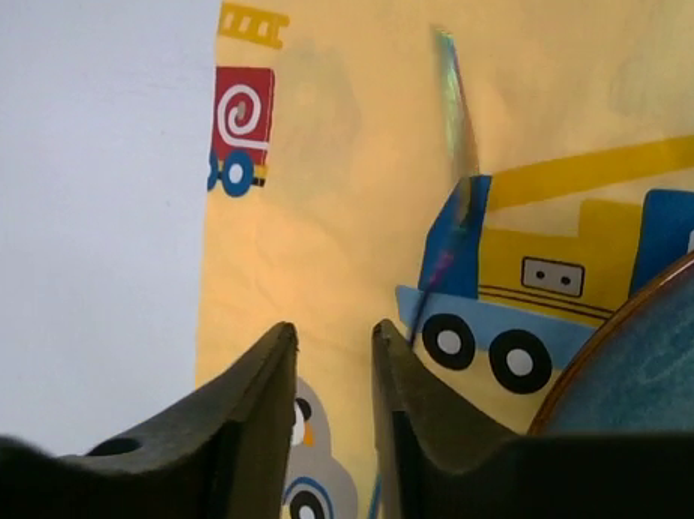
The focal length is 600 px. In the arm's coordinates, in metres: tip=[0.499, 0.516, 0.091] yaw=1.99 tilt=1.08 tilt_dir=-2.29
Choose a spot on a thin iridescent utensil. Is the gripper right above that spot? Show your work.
Thin iridescent utensil: pixel (454, 120)
Where the gripper would land: (427, 326)
Offset right in the picture: about 0.014 m
Offset up in the picture: about 0.061 m
Picture right, in the arm's axes = (cos(yaw), sin(yaw)) = (cos(1.99), sin(1.99)) = (-0.407, 0.913)
Picture up, in the arm's axes = (-sin(yaw), cos(yaw)) = (-0.913, -0.407)
Move = offset right * picture right + offset up * picture up = 0.014 * (-0.407, 0.913) + 0.061 * (-0.913, -0.407) = (-0.061, -0.012) m
New position = tip + move = (0.499, 0.516) + (-0.061, -0.012) = (0.438, 0.504) m
Distance to move = sqrt((-0.061)^2 + (-0.012)^2) = 0.062 m
Lined up (within 0.02 m)? 0.062 >= 0.02, so no
